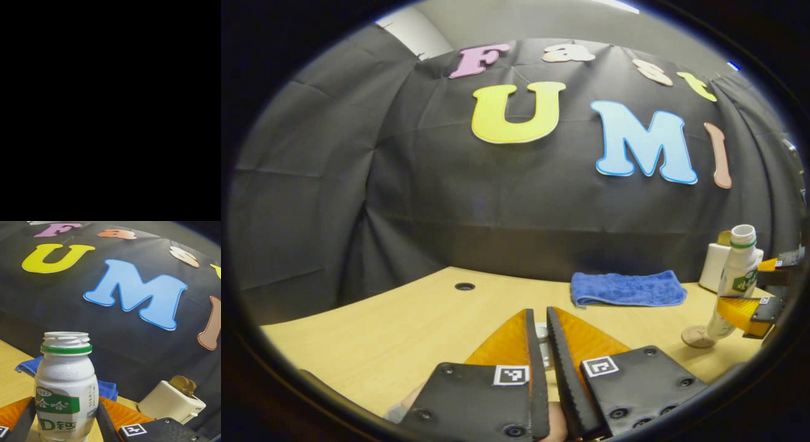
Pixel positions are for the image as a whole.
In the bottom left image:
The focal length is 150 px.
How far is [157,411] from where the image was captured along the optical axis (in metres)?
0.365

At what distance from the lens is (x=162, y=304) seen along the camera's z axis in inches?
20.92

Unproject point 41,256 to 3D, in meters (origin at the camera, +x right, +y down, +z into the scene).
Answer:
(-0.274, -0.414, 0.549)

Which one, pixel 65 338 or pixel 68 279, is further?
pixel 68 279

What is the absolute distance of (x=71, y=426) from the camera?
99 millimetres

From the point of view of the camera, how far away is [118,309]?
53.1 cm

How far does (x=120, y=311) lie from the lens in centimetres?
53.1

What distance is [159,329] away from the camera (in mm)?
524

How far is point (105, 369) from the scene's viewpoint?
1.726 ft

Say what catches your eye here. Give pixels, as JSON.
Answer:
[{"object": "water bottle", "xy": [66, 390]}]

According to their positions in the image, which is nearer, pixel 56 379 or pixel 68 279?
pixel 56 379

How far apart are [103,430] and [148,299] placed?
516 mm

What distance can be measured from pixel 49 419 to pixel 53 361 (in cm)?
6.2

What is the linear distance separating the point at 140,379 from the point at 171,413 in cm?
21.6

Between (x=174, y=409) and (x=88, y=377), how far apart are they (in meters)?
0.333

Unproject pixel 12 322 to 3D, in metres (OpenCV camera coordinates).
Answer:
(-0.426, -0.062, 0.543)

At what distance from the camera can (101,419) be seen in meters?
0.107
